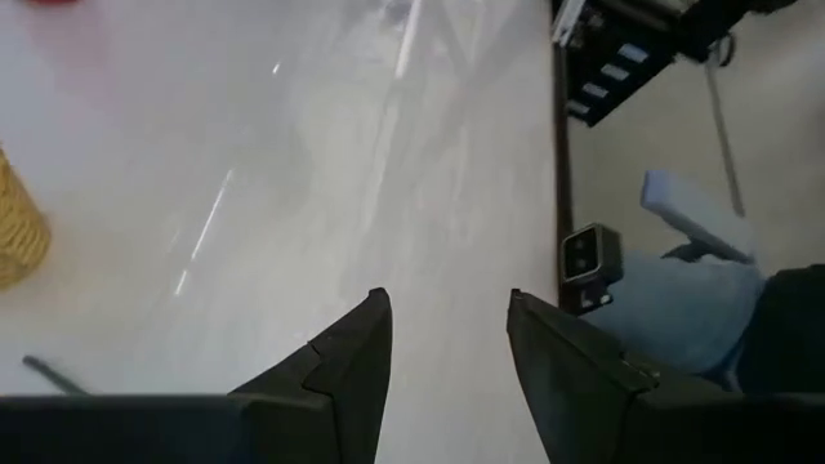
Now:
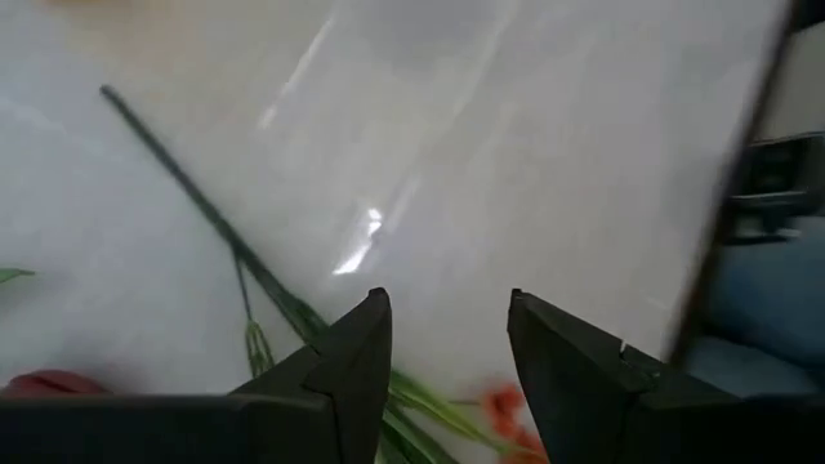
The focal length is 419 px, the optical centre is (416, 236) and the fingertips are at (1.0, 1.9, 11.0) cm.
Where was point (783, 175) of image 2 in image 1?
[585, 258]
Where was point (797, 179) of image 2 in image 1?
[597, 259]
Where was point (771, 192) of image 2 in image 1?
[584, 272]
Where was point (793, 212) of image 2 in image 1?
[606, 281]
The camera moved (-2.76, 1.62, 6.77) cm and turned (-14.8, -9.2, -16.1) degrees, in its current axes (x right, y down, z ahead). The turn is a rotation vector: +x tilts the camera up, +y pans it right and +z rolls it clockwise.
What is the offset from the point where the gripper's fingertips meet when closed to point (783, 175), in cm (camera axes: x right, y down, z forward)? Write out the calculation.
Match in image 1: (585, 258)
Lens distortion: small
Corrected for the turn = (585, 258) rotated by (14.8, 9.2, 16.1) degrees = (671, 208)
Parallax in x = 671 − 783 = -112 px
Pixels from centre = 671 − 416 = 255 px
Depth = (focal length × move right − pixels from centre × move ahead) / parallax = (419 × (-2.76) − 255 × 6.77) / (-112) = (-1156.44 − 1726.35) / (-112) = -2882.79 / (-112) = 25.7 cm
Right of the camera ≈ 22.8 cm
Down from the camera ≈ -3.8 cm
Offset = (right, down, depth) − fingertips = (22.8, -3.8, 25.7) − (1.0, 1.9, 11.0) = (21.8, -5.7, 14.7) cm
Would closing now pinch that exact spot? no
